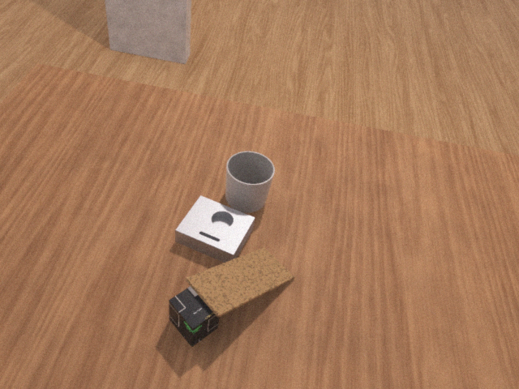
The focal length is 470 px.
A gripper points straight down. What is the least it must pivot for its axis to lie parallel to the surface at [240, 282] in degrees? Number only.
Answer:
70
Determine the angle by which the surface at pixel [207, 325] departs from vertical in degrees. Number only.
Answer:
0
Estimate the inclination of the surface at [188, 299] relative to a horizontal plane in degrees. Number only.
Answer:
0
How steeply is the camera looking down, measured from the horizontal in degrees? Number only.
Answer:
46
